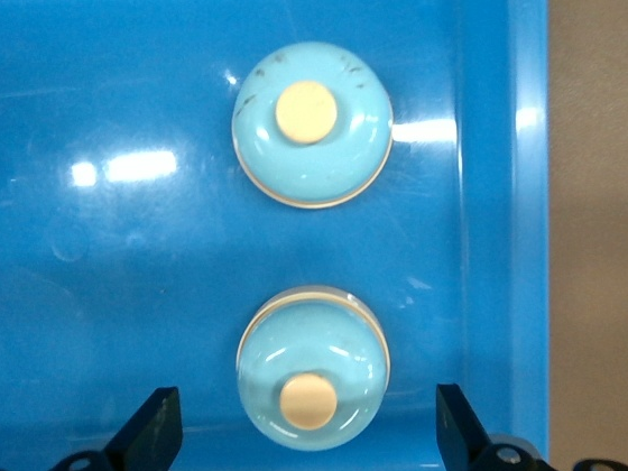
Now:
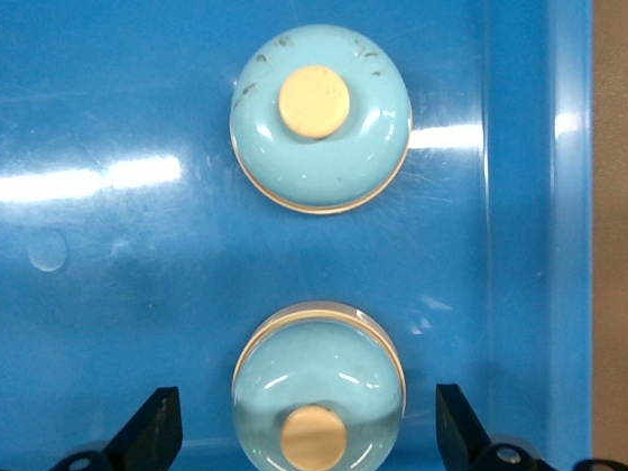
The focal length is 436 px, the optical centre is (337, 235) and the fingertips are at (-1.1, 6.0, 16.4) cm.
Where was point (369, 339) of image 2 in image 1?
[357, 318]
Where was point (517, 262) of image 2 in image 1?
[486, 251]
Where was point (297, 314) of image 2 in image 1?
[294, 296]
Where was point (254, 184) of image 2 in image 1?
[253, 182]
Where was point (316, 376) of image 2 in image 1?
[310, 348]
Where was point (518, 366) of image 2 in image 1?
[487, 341]
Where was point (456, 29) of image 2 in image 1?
[433, 41]
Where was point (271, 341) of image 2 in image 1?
[271, 320]
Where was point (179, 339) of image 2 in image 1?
[189, 320]
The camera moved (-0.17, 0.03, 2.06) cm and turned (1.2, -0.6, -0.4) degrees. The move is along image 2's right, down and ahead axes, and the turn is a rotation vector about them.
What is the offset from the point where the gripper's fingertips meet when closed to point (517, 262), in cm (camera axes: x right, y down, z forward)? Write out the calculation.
Match in image 1: (486, 251)
Lens distortion: small
Corrected for the turn = (486, 251) rotated by (-1.2, 0.6, 0.4) degrees = (491, 261)
Shift in x = 491 − 517 = -26 px
Pixels from centre = 491 − 337 = 154 px
Depth = (focal length × move right − pixels from centre × move ahead) / shift = (436 × (-0.17) − 154 × 2.06) / (-26) = (-74.12 − 317.24) / (-26) = -391.36 / (-26) = 15.1 cm
Right of the camera = (x − centre x) × depth / focal length = (517 − 337) × 15.1 / 436 = 6.2 cm
Down from the camera = (y − centre y) × depth / focal length = (262 − 235) × 15.1 / 436 = 0.9 cm
Offset = (right, down, depth) − fingertips = (6.2, 0.9, 15.1) − (-1.1, 6.0, 16.4) = (7.3, -5.1, -1.3) cm
If I closed now, would that point be between the fingertips? no
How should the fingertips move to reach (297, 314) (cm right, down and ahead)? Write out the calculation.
Match in image 1: (294, 296)
Lens distortion: small
Corrected for the turn = (294, 296) rotated by (-1.2, 0.6, 0.4) degrees = (298, 305)
Shift in y = 305 − 314 = -9 px, too small to triangulate
Depth ≈ 15.6 cm
Right of the camera = (x − centre x) × depth / focal length = (297 − 337) × 15.6 / 436 = -1.4 cm
Down from the camera = (y − centre y) × depth / focal length = (314 − 235) × 15.6 / 436 = 2.8 cm
Offset = (right, down, depth) − fingertips = (-1.4, 2.8, 15.6) − (-1.1, 6.0, 16.4) = (-0.3, -3.2, -0.8) cm
If I closed now, would that point be between the fingertips? no
